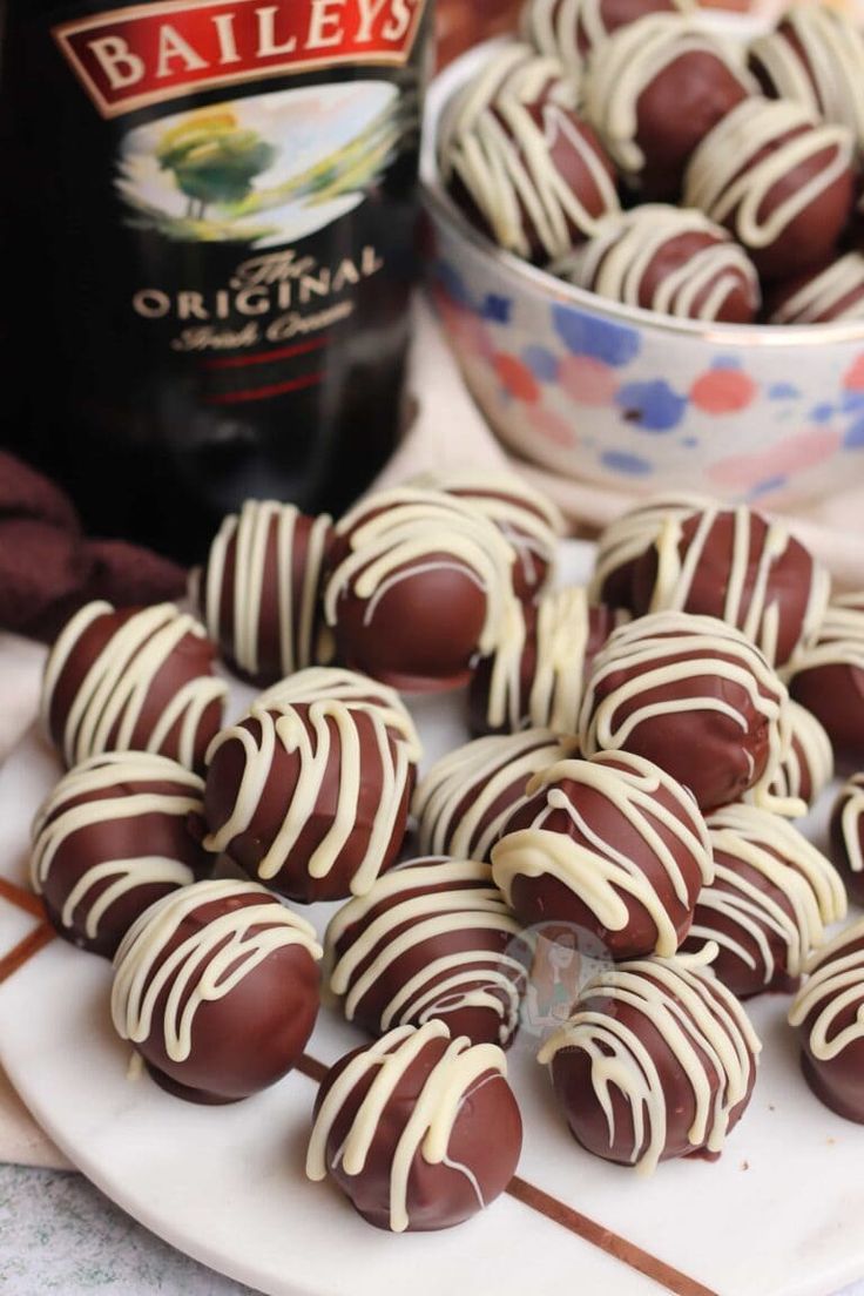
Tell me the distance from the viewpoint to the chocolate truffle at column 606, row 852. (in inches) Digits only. 13.6
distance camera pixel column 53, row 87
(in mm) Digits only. 391
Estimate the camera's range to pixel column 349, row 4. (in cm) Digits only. 39.6
